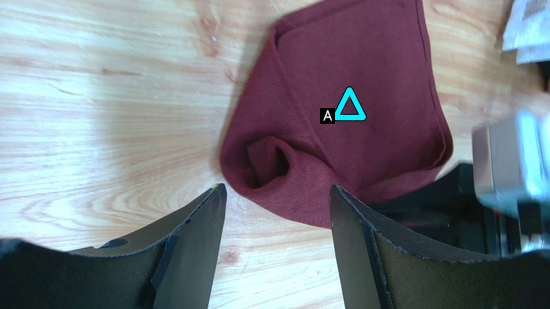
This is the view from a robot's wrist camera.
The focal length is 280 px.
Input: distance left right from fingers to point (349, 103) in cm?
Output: right: 6.3 centimeters
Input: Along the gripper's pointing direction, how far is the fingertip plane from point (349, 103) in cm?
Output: 12.0 centimeters
